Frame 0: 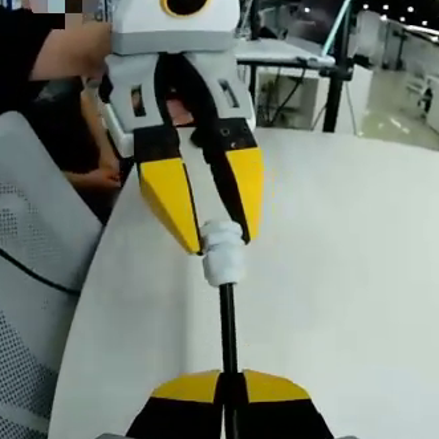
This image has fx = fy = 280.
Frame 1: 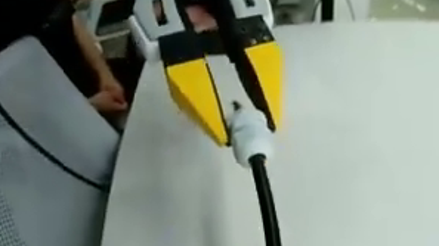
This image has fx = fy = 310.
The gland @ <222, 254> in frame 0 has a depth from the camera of 4.9 in.
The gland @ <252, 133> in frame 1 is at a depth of 6.0 in.
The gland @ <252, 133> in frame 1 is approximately 0.8 in in width.
